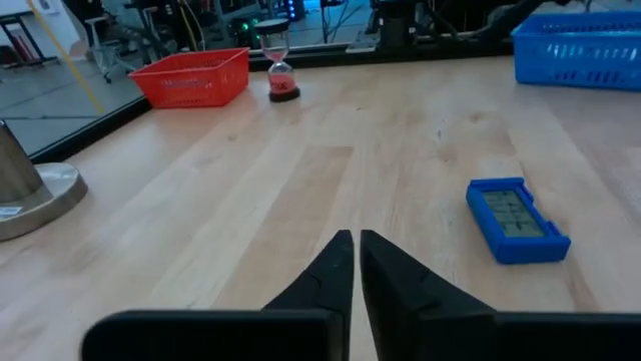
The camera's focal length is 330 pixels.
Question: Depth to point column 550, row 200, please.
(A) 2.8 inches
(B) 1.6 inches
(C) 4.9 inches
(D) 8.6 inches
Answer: (D) 8.6 inches

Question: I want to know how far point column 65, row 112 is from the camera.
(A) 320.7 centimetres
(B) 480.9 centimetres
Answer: (A) 320.7 centimetres

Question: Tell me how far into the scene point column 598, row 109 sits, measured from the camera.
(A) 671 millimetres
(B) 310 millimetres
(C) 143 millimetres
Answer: (B) 310 millimetres

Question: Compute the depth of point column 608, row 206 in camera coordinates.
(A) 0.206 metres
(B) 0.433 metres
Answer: (A) 0.206 metres

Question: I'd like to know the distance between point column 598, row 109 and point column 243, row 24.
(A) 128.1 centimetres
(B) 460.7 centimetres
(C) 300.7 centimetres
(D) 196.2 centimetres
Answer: (B) 460.7 centimetres

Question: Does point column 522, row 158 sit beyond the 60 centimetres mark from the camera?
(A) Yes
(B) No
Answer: (B) No

